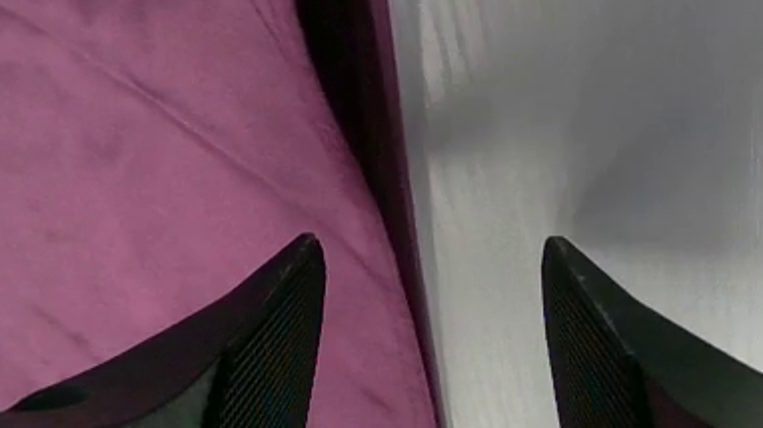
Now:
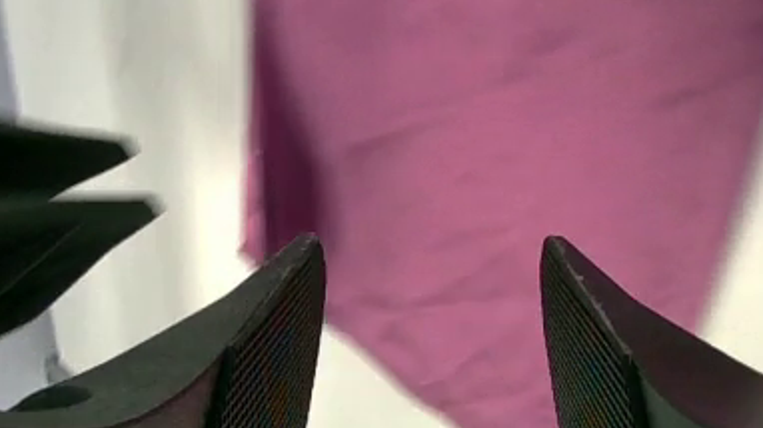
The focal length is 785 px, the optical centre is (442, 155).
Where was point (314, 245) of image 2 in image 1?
on the gripper
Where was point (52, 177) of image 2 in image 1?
out of view
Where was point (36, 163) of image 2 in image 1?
out of view
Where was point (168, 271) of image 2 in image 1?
out of view
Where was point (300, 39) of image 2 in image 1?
out of view
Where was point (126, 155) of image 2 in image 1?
out of view
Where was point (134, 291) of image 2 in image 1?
out of view
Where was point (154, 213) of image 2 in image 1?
out of view
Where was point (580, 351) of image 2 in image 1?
on the gripper
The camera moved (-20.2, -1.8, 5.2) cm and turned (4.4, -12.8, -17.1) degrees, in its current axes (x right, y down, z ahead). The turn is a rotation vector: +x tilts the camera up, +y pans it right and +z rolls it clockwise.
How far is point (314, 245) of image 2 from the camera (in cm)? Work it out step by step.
Same point in image 1: it moves with the camera, so can't triangulate
Estimated depth ≈ 13.9 cm
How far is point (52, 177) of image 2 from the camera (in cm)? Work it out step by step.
Same point in image 1: out of view, so can't triangulate
Estimated depth ≈ 35.8 cm
